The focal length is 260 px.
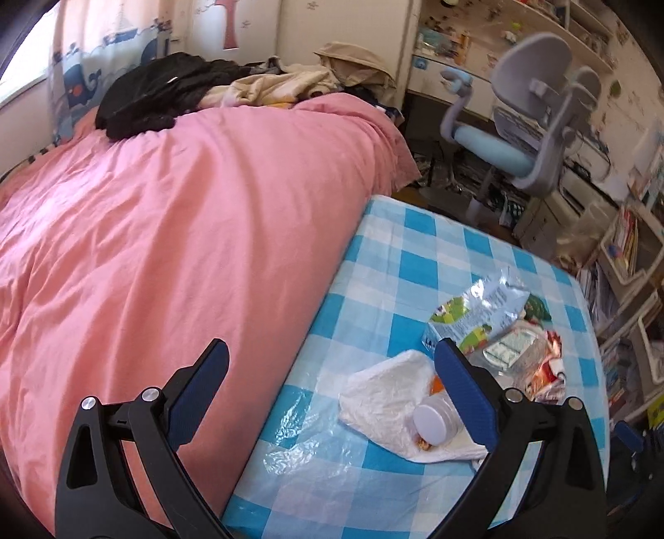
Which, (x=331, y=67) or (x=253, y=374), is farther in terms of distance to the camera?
(x=331, y=67)

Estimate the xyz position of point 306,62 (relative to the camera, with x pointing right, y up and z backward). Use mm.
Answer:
(-113, 971, -902)

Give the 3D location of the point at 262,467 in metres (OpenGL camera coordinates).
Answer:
(-0.053, -0.153, -0.150)

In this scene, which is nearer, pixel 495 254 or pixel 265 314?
pixel 265 314

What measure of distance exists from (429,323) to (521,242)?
1382 mm

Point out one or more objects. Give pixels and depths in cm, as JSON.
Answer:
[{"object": "pink bed", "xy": [174, 231], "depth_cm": 23.3}]

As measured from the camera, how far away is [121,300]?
172 millimetres

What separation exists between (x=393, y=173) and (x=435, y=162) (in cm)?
100.1

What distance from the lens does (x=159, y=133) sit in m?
0.49

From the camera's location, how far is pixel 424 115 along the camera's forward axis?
1379 mm

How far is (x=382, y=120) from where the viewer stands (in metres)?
0.63

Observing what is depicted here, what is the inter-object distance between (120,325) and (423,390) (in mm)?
269

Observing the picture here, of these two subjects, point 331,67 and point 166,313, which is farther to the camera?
point 331,67

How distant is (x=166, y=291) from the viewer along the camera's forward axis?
191mm

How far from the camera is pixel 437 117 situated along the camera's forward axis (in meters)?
1.35

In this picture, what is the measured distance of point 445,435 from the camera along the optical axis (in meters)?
0.15

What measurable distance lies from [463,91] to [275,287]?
0.75 metres

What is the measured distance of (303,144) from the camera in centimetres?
42.6
